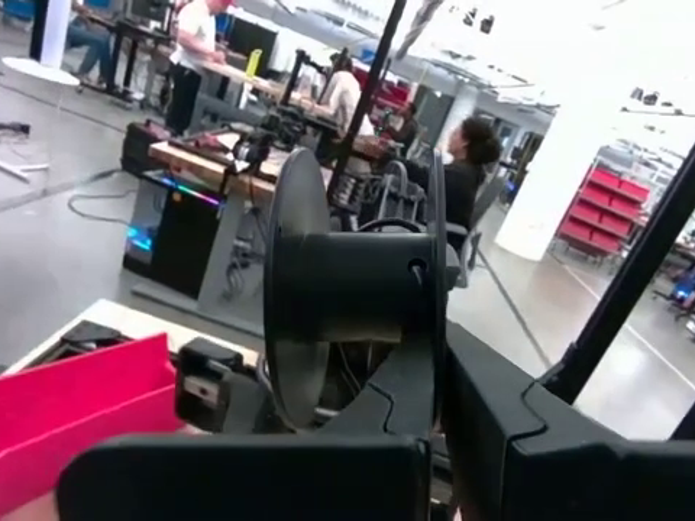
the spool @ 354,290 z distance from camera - 120 mm.
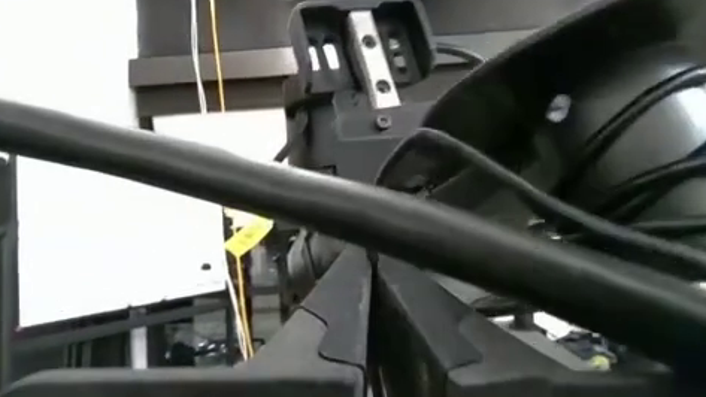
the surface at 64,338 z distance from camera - 2296 mm.
